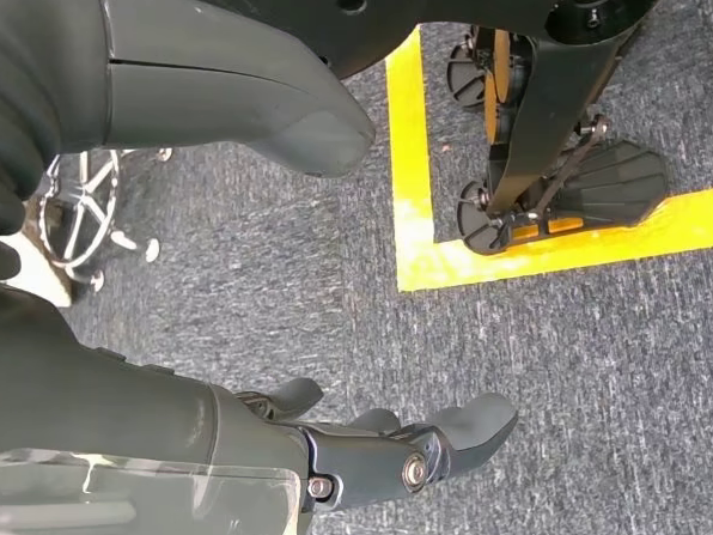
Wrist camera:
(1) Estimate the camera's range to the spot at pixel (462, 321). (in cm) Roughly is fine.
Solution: approx. 70 cm
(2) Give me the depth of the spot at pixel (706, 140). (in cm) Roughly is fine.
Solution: approx. 55 cm
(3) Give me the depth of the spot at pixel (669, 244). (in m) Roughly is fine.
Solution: approx. 0.56 m
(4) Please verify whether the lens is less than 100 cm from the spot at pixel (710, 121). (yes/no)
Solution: yes
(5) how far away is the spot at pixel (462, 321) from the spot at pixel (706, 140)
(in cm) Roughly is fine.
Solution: approx. 35 cm
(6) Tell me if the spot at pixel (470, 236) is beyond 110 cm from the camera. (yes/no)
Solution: no
